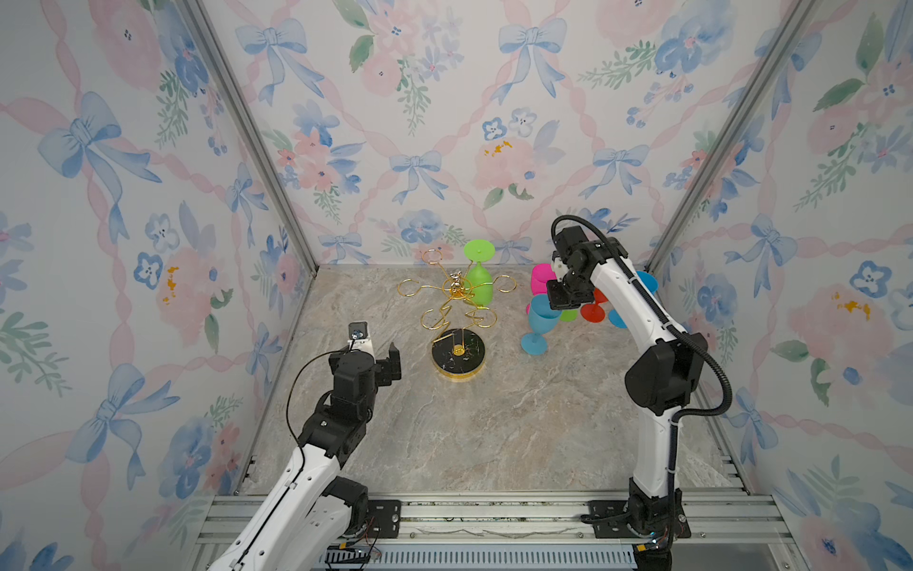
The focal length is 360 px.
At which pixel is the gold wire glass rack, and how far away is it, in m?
(458, 353), 0.999 m
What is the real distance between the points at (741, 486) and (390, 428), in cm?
84.0
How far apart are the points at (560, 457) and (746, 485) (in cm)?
45.6
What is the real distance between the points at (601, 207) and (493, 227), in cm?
33.7
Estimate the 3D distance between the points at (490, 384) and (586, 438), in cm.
27.0
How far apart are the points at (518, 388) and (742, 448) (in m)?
0.56
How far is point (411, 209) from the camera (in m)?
1.09
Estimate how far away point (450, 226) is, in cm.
115.0
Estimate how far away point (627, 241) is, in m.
1.19
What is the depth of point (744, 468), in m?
0.87
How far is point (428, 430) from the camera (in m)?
0.88
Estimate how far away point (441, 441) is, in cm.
86.6
